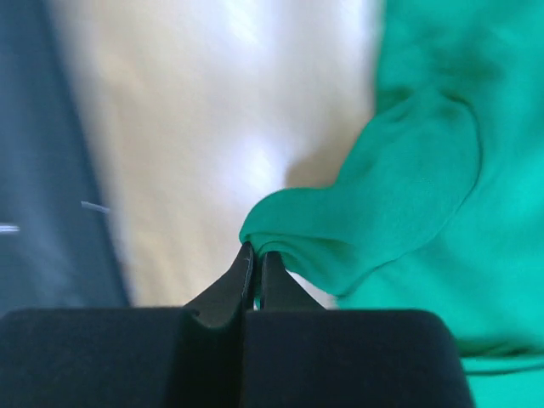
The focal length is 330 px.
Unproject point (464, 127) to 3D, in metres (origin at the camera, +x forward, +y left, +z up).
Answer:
(0.146, -0.084, 0.034)

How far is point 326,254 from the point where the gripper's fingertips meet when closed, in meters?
0.035

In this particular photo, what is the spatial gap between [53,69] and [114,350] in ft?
0.720

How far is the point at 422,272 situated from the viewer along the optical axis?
0.556 feet

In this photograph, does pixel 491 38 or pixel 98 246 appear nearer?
pixel 491 38

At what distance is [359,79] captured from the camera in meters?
0.164

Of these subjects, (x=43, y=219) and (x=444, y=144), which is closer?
(x=444, y=144)

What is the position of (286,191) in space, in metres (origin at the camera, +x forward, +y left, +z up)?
(0.171, -0.006, 0.007)

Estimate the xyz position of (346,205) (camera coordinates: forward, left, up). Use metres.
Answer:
(0.161, -0.035, 0.000)

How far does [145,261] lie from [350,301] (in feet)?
0.446

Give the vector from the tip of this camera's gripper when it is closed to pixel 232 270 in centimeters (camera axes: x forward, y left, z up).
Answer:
(-4.0, 0.8, -0.2)

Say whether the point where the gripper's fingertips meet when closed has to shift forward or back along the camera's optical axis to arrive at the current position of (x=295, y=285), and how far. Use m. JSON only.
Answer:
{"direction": "back", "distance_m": 0.054}

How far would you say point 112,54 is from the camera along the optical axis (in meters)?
0.184

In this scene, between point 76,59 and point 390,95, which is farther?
point 76,59

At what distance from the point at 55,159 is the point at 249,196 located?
13.0cm

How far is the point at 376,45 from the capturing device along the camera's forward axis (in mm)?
158

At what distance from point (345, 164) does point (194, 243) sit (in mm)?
108

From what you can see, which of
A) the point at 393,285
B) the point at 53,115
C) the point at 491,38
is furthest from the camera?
the point at 53,115

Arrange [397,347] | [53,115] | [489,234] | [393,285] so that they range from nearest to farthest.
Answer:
[397,347] → [489,234] → [393,285] → [53,115]

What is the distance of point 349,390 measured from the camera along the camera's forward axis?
0.095 ft

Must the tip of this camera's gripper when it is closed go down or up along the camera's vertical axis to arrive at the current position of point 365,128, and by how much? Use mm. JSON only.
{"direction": "up", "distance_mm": 57}

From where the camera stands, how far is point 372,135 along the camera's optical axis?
15.9 cm

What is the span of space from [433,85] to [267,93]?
3.15 inches

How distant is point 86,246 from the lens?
9.07 inches

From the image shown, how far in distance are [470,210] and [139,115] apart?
183 millimetres

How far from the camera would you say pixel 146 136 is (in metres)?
0.196

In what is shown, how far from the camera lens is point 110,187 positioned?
21.2cm
